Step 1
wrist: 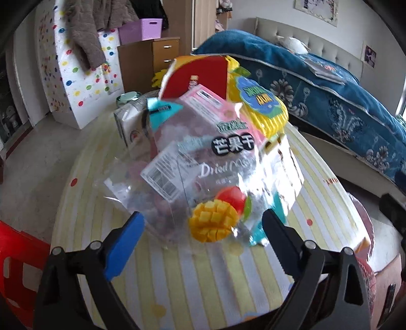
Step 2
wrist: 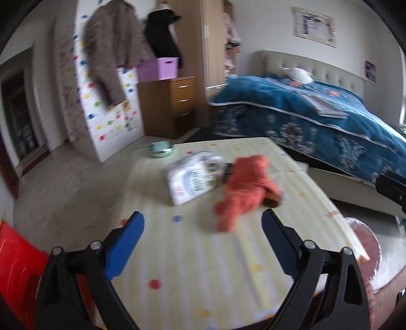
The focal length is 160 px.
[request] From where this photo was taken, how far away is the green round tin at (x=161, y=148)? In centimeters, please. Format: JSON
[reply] {"result_cm": 41.2}
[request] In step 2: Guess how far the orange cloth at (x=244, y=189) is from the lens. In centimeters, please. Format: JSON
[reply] {"result_cm": 26.2}
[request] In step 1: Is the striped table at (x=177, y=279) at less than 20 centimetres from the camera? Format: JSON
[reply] {"result": true}
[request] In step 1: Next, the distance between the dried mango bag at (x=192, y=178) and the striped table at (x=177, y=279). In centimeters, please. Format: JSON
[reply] {"result_cm": 9.0}
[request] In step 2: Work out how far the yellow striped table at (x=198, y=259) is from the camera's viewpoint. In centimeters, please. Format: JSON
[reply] {"result_cm": 19.2}
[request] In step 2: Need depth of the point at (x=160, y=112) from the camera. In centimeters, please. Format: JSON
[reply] {"result_cm": 138.9}
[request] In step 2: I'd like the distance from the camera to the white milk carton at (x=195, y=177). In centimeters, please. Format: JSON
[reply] {"result_cm": 27.5}
